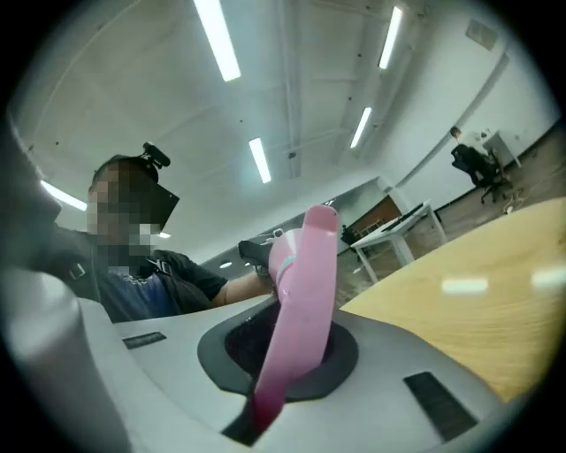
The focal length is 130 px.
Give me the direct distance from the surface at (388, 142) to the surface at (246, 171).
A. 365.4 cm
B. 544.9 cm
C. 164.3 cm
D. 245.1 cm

B

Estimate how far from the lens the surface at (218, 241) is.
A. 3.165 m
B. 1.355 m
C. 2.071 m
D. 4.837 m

D

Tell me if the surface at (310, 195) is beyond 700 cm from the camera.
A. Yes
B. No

B

